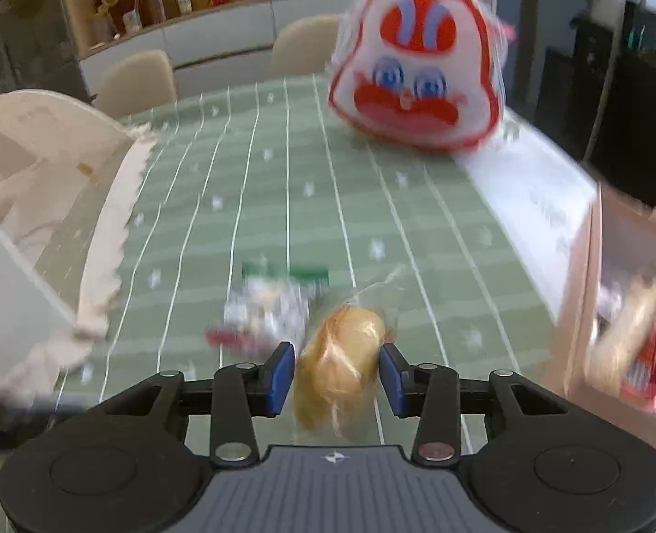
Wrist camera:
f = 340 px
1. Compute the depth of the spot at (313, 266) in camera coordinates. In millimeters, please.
273 millimeters
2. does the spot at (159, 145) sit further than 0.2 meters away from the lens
yes
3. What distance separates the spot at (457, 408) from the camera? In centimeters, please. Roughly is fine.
7 centimeters
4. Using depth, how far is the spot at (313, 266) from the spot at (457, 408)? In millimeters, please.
210 millimeters
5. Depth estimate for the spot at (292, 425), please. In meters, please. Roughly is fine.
0.18 meters
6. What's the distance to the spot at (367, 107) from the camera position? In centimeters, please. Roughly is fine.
36 centimeters
